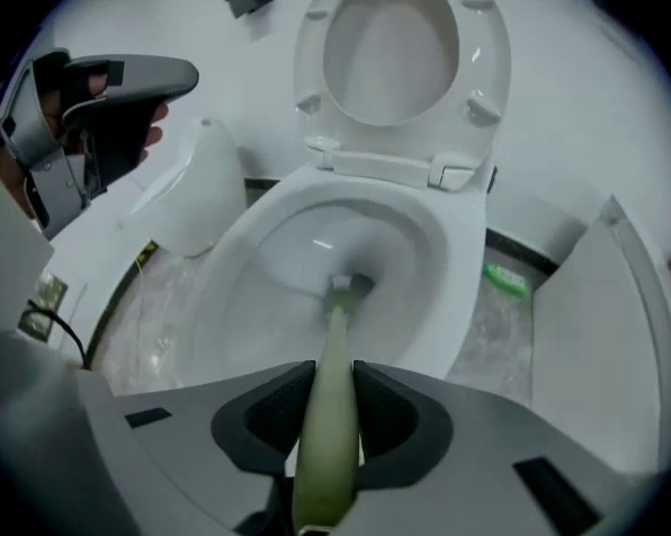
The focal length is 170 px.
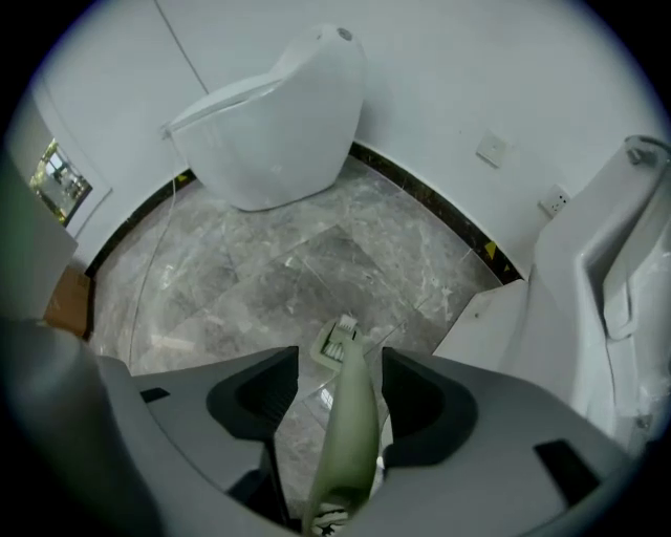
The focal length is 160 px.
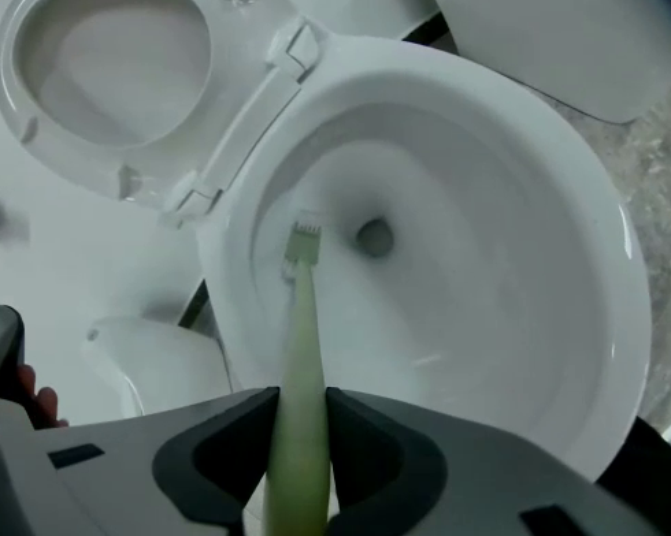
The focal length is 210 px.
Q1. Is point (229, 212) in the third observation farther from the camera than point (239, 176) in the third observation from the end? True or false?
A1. False

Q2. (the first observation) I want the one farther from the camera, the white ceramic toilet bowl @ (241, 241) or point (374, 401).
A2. white ceramic toilet bowl @ (241, 241)

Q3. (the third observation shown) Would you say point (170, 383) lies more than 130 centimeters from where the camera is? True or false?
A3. False

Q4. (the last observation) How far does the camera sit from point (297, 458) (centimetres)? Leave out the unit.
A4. 6.9

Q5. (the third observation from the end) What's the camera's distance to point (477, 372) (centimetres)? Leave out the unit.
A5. 37.7

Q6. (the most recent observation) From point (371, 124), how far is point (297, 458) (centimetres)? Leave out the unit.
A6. 33.6

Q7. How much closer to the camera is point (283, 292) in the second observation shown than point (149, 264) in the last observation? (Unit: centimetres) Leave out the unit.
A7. 20.7

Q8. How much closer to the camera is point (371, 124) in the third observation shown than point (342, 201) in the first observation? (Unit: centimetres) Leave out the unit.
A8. 8.3

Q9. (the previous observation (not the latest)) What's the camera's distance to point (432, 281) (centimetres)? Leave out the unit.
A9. 47.8

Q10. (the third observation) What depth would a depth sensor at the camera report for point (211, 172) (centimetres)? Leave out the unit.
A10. 23.2

